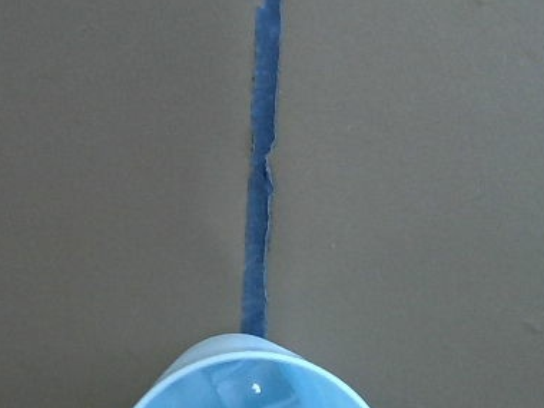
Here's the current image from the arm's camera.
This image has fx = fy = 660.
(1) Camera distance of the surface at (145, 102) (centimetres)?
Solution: Approximately 24.6 cm.
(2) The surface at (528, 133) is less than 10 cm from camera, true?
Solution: No.
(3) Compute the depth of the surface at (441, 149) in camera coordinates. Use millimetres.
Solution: Approximately 258 mm.
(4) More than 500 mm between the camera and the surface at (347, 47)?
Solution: No.
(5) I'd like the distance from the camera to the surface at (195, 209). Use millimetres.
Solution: Approximately 248 mm.
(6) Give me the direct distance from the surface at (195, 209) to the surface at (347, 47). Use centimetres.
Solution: Approximately 8.3 cm.
